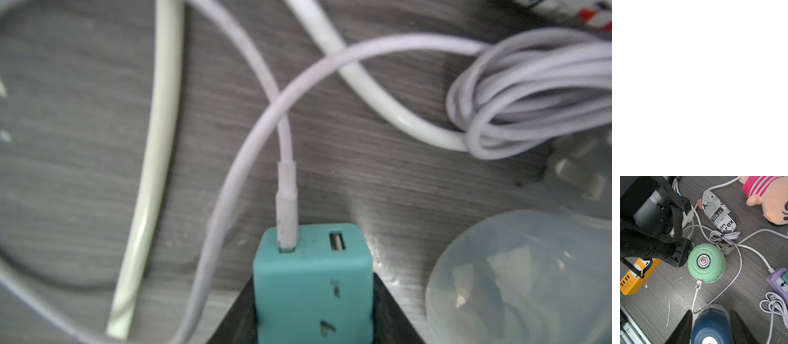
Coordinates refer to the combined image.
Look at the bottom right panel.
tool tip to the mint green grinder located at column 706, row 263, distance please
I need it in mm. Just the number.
104
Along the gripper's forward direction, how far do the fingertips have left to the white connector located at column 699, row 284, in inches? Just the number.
3.4
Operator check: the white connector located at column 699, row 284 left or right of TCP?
left
